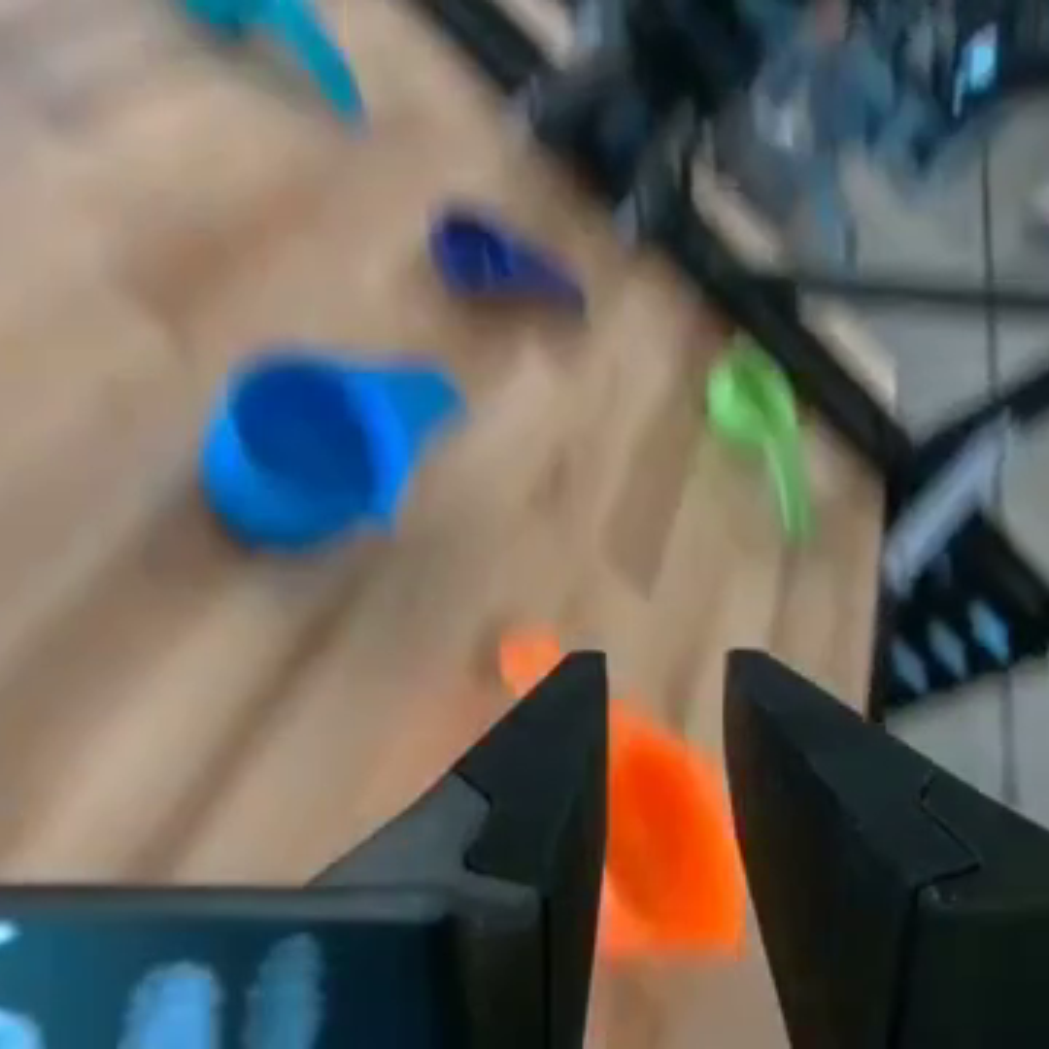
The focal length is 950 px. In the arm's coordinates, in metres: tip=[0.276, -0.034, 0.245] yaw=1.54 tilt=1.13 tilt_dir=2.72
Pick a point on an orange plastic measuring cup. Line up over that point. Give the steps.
Orange plastic measuring cup: at (677, 869)
Spot straight below the gripper: (55, 1014)
Gap right in the picture: about 0.225 m
Gap up in the picture: about 0.079 m
Picture right, in the arm's axes = (cos(yaw), sin(yaw)) = (cos(1.54), sin(1.54)) = (0.031, 1.000)
Picture up, in the arm's axes = (-sin(yaw), cos(yaw)) = (-1.000, 0.031)
Move = gap right * picture right + gap up * picture up = 0.225 * (0.031, 1.000) + 0.079 * (-1.000, 0.031) = (-0.072, 0.227) m
Goal = tip + move = (0.276, -0.034) + (-0.072, 0.227) = (0.204, 0.193) m
Length of the move = sqrt((-0.072)^2 + 0.227^2) = 0.238 m
Lined up before the move (within 0.02 m)? 0.238 >= 0.02, so no
